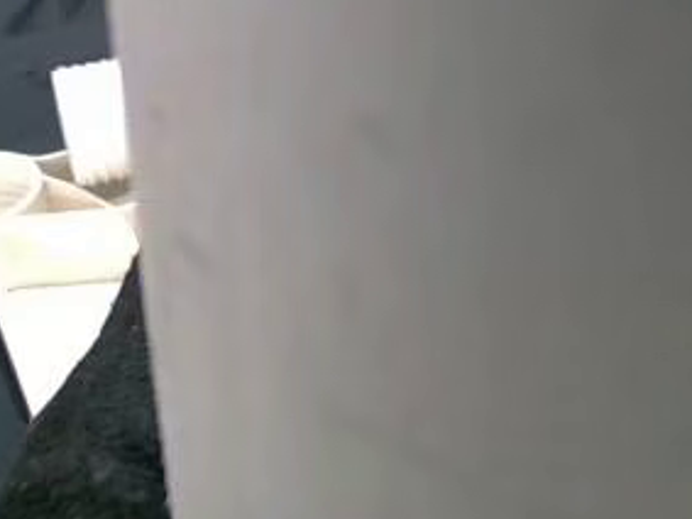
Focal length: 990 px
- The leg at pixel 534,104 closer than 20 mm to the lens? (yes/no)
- no
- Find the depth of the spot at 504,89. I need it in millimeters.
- Depth: 44 mm.
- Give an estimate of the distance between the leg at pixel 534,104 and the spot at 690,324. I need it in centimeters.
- I get 1.4 cm.
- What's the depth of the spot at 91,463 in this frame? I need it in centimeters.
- 7.1 cm from the camera.
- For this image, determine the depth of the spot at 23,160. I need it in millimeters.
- It's 390 mm away.
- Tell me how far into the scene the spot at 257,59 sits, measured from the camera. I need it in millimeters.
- Approximately 49 mm.
